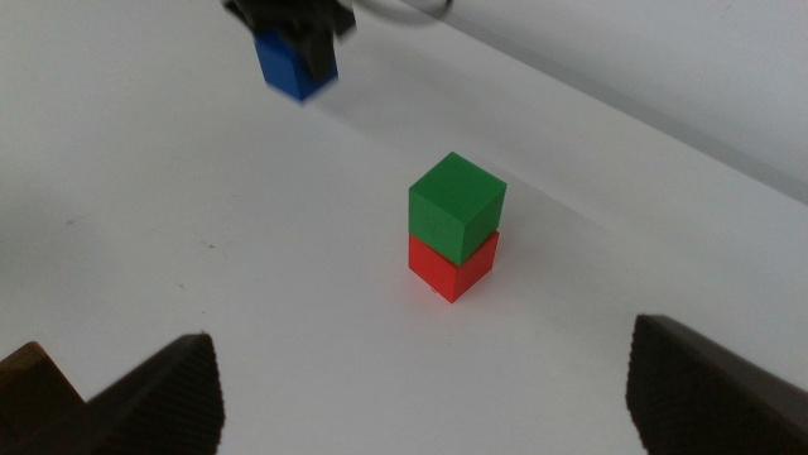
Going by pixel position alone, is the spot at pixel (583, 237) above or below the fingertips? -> Above.
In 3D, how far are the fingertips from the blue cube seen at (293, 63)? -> Approx. 437 mm.
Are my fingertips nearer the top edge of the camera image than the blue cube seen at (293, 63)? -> No.
